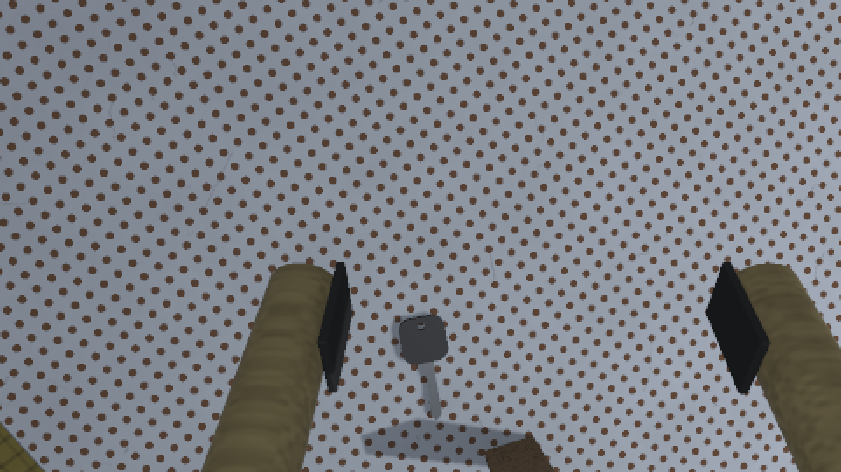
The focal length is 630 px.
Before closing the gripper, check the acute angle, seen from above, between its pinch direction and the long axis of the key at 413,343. 81°.
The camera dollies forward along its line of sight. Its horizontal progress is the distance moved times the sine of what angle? 6°.
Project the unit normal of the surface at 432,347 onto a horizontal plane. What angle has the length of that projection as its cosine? 90°.
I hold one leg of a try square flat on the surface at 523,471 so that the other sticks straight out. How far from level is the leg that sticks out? 0°.
